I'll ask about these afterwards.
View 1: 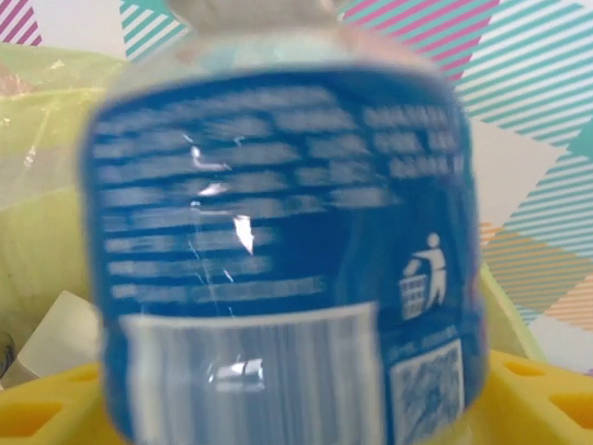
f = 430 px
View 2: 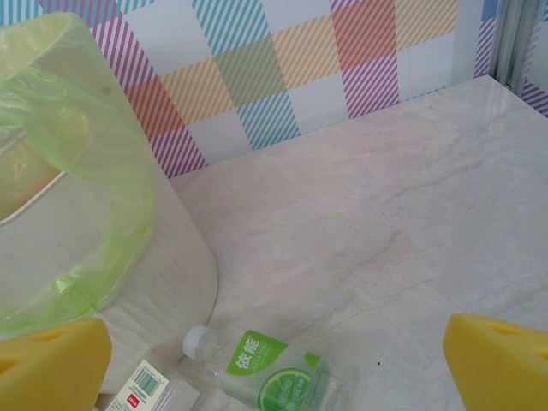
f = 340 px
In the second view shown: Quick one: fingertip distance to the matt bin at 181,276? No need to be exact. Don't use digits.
Twenty-six centimetres
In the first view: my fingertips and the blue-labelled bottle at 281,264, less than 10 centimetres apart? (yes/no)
Yes
